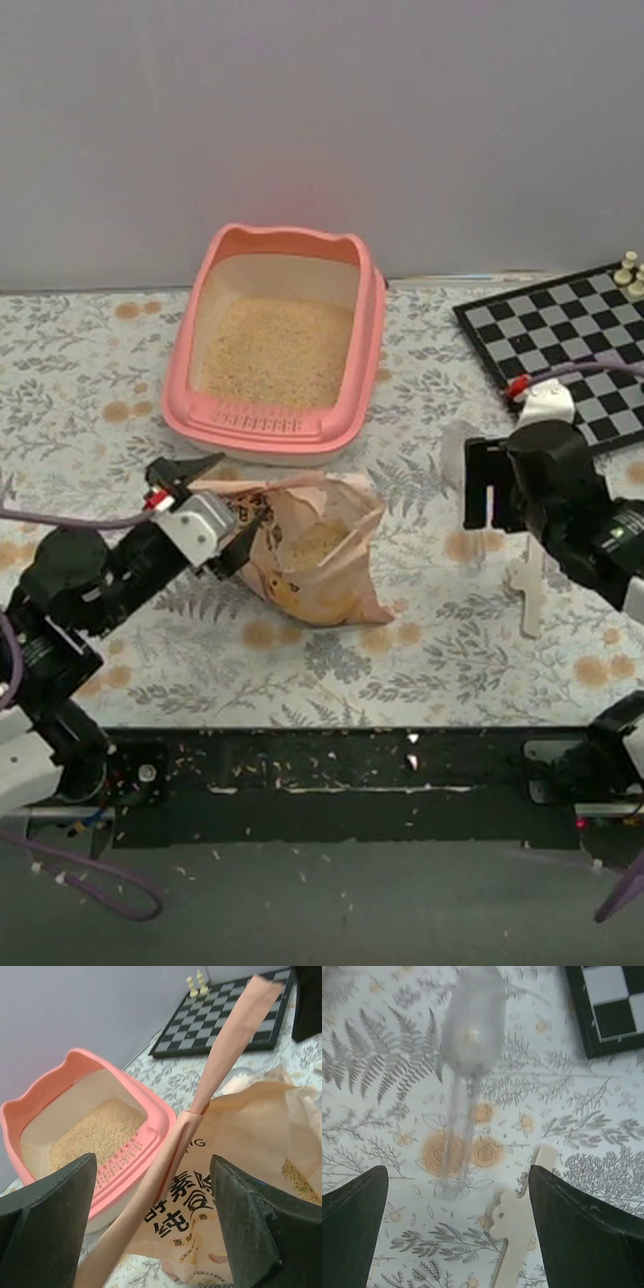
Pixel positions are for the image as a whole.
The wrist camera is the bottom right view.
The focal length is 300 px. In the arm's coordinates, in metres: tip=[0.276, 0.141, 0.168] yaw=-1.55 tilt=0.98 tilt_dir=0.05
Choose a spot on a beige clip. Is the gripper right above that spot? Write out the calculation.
Beige clip: at (515, 1250)
Spot straight below the gripper: (466, 1170)
Offset right in the picture ≈ 0.045 m
Offset up in the picture ≈ -0.075 m
Picture right, in the arm's axes = (cos(yaw), sin(yaw)) = (cos(-1.55), sin(-1.55)) = (0.021, -1.000)
Picture up, in the arm's axes = (-sin(yaw), cos(yaw)) = (1.000, 0.021)
Move = offset right × picture right + offset up × picture up = 0.045 × (0.021, -1.000) + (-0.075) × (1.000, 0.021) = (-0.074, -0.047) m
New position = tip + move = (0.276, 0.141) + (-0.074, -0.047) = (0.202, 0.094) m
Distance to move = √((-0.074)² + (-0.047)²) = 0.088 m
Lined up (within 0.02 m)? 0.088 ≥ 0.02, so no
